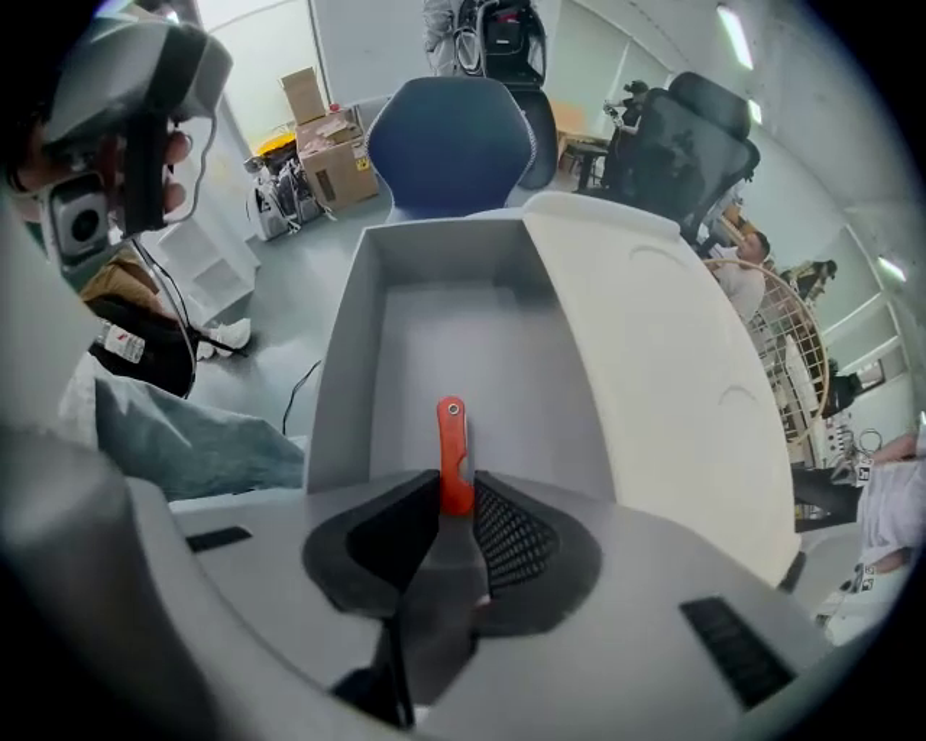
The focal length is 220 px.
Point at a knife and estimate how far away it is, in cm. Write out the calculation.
Location: (453, 450)
Edge pixels: (452, 396), (458, 515)
Apparent size = sqrt((458 - 452)**2 + (515 - 396)**2) = 119 px
Actual size ~ 6.3 cm
Distance = focal length * actual size / apparent size = 220 * 6.3 / 119 = 11.6 cm
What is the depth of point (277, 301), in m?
1.059
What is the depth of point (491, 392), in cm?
13.3
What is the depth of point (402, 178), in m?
0.521
